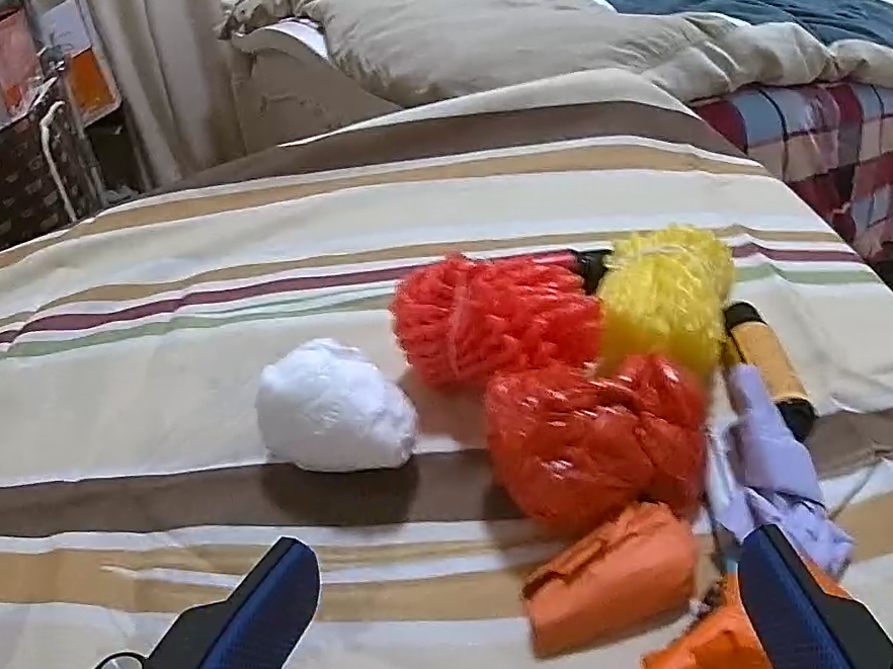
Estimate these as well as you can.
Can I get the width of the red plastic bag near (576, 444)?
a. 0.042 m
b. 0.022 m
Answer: a. 0.042 m
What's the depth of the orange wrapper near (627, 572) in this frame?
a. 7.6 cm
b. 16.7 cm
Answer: b. 16.7 cm
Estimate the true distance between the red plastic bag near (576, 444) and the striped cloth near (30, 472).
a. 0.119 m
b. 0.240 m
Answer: b. 0.240 m
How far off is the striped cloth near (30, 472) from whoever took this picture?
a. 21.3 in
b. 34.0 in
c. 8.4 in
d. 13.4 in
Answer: c. 8.4 in
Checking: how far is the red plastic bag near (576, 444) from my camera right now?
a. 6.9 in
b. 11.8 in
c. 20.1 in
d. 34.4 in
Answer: a. 6.9 in
